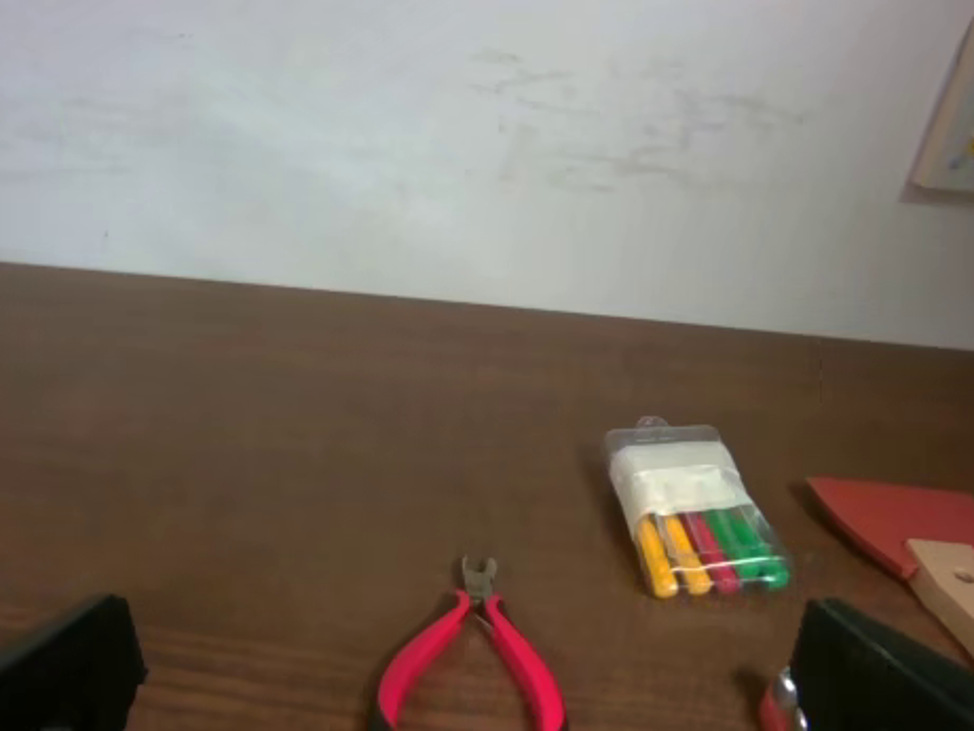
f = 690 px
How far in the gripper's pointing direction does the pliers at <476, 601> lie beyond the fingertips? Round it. 7 in
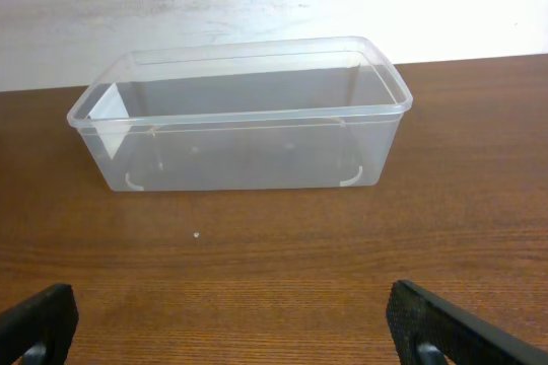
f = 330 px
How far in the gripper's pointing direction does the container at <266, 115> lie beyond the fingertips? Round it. 9 in
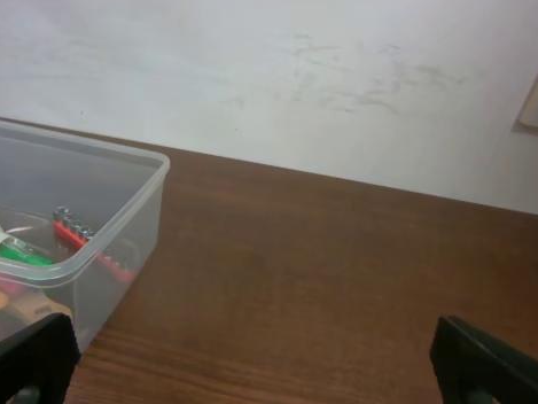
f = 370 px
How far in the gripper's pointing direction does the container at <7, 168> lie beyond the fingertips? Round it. 12 in
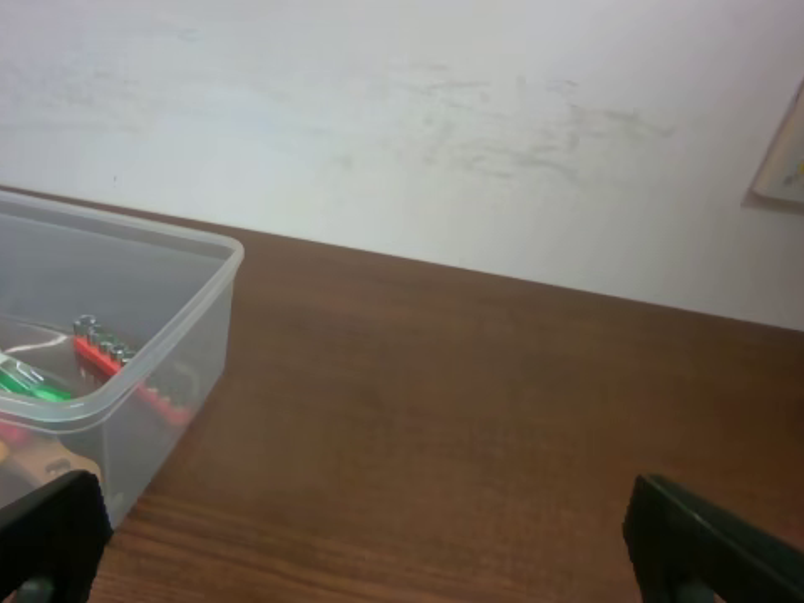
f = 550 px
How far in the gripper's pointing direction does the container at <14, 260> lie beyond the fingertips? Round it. 12 in
